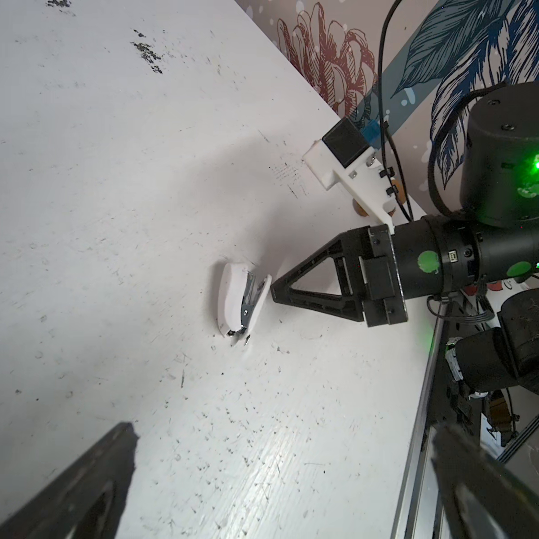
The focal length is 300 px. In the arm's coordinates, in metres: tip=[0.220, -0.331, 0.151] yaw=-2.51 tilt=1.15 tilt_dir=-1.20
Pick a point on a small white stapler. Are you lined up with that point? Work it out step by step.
Small white stapler: at (241, 294)
Going straight down, the gripper lands at: (169, 467)
Error right in the image: about 0.034 m
Error up in the image: about 0.120 m
Image right, in the arm's axes = (cos(yaw), sin(yaw)) = (cos(-2.51), sin(-2.51)) = (-0.807, -0.590)
Image up, in the arm's axes = (-sin(yaw), cos(yaw)) = (0.590, -0.807)
Move = error right * image right + error up * image up = 0.034 * (-0.807, -0.590) + 0.120 * (0.590, -0.807) = (0.043, -0.117) m
Goal = tip + move = (0.220, -0.331) + (0.043, -0.117) = (0.263, -0.448) m
Length of the move = sqrt(0.043^2 + (-0.117)^2) = 0.125 m
Lined up (within 0.02 m)? 0.125 >= 0.02, so no
